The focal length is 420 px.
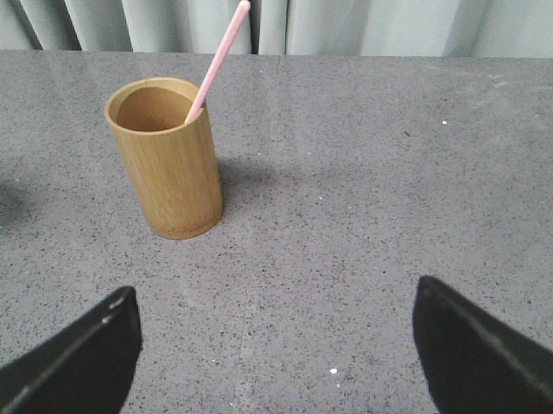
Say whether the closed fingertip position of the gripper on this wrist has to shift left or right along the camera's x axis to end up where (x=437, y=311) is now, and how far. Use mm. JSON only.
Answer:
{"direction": "right", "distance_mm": 35}

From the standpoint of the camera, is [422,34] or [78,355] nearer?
[78,355]

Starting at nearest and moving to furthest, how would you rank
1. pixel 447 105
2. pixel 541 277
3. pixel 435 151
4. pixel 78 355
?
pixel 78 355 → pixel 541 277 → pixel 435 151 → pixel 447 105

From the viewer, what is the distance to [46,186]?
464 mm

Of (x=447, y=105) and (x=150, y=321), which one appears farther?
(x=447, y=105)

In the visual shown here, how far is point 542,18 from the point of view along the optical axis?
611mm

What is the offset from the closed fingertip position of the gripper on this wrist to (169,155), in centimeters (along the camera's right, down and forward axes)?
(-8.3, -6.4, 21.3)

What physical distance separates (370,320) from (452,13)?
0.465 m

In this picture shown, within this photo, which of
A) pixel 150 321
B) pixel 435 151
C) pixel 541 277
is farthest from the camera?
pixel 435 151

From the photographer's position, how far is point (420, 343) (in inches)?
4.35

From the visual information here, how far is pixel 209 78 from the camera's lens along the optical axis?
32.4 cm

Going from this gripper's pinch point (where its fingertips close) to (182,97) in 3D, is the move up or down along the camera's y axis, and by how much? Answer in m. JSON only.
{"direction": "up", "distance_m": 0.118}

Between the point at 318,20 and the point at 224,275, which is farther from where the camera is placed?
the point at 318,20

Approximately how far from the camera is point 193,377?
0.320 meters

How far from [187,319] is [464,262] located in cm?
24.9

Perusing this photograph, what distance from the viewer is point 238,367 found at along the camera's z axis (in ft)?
1.063

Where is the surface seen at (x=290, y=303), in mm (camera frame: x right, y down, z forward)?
(14, 90, 361)

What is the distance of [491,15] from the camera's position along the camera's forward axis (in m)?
0.634

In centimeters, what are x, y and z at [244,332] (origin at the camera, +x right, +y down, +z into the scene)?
(-2.3, 10.9, 34.3)

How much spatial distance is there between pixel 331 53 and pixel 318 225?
365 millimetres

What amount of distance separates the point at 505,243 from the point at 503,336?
14.28 inches

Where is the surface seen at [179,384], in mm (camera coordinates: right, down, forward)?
(-70, 138, 316)

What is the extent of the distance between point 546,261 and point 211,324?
302 millimetres

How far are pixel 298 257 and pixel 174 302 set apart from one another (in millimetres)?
116

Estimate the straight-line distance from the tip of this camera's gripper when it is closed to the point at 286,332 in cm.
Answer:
23.9

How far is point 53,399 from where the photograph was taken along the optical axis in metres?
0.071

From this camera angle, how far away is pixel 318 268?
0.385 m
